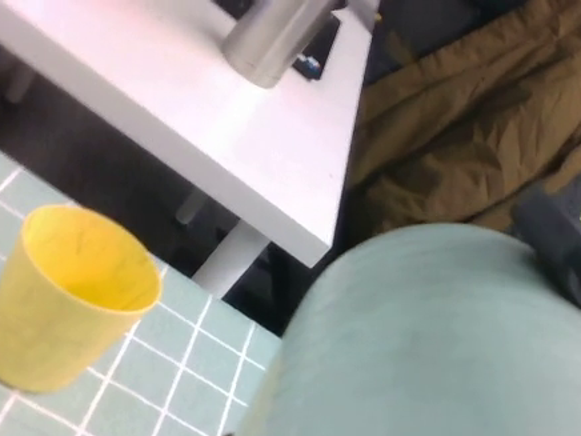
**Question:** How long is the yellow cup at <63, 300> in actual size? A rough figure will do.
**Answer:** 10 centimeters

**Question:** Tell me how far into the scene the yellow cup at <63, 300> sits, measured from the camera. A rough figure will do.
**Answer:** 39 centimeters

